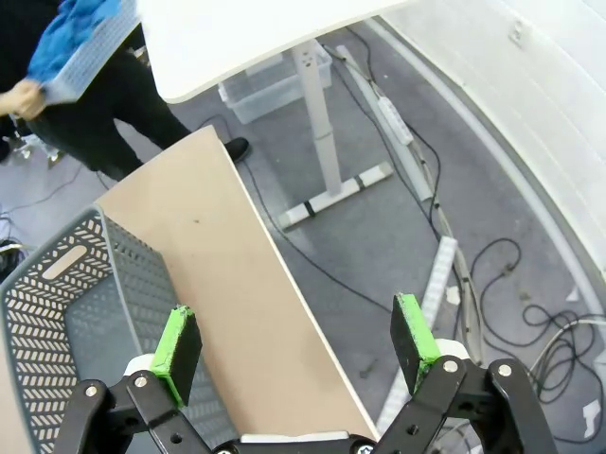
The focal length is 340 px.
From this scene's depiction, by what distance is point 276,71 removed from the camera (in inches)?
64.75

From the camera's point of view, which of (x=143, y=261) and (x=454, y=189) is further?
(x=454, y=189)

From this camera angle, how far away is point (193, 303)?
1.387 ft

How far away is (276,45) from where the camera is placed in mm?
562

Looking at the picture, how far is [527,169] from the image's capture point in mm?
1371

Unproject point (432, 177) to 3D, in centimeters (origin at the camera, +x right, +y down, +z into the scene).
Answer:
(54.9, -24.4, 142.5)

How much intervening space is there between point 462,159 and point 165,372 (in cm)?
158.1

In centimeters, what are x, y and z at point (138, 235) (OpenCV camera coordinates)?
(-25.3, 0.3, 47.5)

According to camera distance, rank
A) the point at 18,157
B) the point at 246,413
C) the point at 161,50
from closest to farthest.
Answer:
the point at 246,413
the point at 161,50
the point at 18,157

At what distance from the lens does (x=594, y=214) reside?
3.341 ft

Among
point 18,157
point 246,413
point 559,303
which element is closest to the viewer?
point 246,413

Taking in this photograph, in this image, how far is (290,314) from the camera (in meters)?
0.399

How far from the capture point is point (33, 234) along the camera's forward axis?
5.339ft

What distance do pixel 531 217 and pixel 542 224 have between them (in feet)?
0.199

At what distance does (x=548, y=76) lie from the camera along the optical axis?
0.922 m

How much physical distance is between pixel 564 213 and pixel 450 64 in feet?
2.945

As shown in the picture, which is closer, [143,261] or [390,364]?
[143,261]

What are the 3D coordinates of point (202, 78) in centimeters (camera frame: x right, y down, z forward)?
(-19.2, -28.3, 56.9)

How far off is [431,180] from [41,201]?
225.5 centimetres

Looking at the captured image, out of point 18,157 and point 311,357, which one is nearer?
point 311,357

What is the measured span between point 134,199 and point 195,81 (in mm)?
246

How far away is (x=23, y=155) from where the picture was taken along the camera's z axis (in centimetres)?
196.3

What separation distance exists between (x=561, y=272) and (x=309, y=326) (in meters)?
1.325
